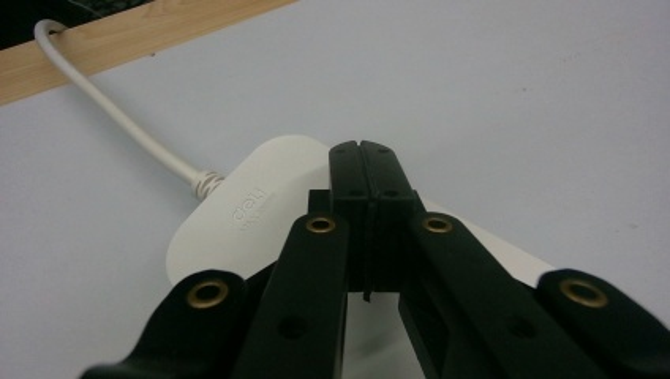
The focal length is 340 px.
Input: From where the camera sits, does point (x=105, y=202) lie nearer than point (x=536, y=45)? True or false?
Output: true
Input: From where the camera sits, does point (x=582, y=275) lie nearer than point (x=541, y=248)? True or false?
Output: true
Input: From where the camera sits, does point (x=185, y=82) lie nearer than point (x=643, y=198)? True or false?
Output: false
Input: At what distance from the camera does point (x=160, y=67) appear? Tell me briefly.
Output: 20.4 centimeters from the camera.
